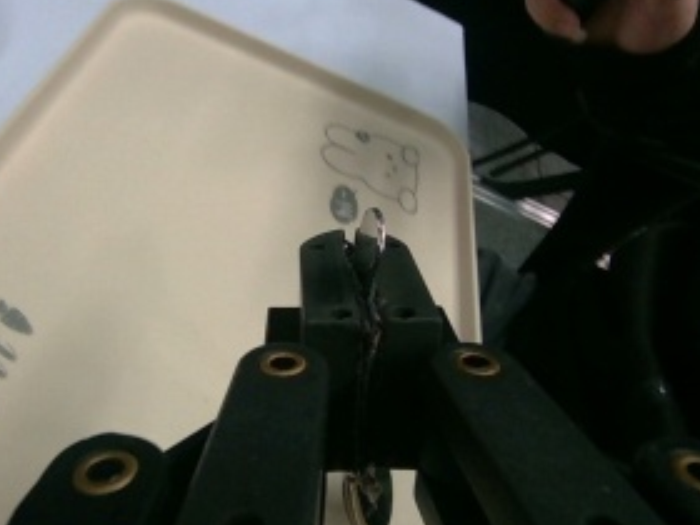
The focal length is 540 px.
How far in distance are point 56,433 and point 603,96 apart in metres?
0.390

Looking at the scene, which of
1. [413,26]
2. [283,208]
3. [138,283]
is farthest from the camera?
[413,26]

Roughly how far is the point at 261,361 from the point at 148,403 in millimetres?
164

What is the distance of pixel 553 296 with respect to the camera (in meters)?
0.409

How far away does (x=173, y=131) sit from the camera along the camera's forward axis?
1.006ft

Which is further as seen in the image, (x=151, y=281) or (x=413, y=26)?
(x=413, y=26)

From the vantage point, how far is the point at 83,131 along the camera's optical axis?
278 mm

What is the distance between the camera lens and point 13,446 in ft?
0.604

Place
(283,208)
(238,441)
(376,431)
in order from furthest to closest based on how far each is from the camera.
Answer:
1. (283,208)
2. (376,431)
3. (238,441)

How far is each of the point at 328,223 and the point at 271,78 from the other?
0.414 feet

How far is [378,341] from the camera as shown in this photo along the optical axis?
8.1 cm

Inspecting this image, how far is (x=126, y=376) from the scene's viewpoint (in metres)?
0.217

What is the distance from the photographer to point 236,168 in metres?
0.311

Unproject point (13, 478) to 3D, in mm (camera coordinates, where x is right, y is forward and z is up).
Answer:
(-118, 179, -76)

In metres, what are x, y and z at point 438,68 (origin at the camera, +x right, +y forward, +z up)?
(0.078, 0.489, 0.172)

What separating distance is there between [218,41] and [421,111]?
155mm

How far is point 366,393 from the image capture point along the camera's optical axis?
84 millimetres

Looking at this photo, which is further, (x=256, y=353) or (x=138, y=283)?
(x=138, y=283)

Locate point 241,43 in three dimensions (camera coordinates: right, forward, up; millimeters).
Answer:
(-76, 374, 153)

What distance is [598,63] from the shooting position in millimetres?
366

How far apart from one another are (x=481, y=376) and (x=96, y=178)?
24.8cm

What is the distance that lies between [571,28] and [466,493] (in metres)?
0.336

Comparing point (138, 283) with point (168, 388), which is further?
point (138, 283)
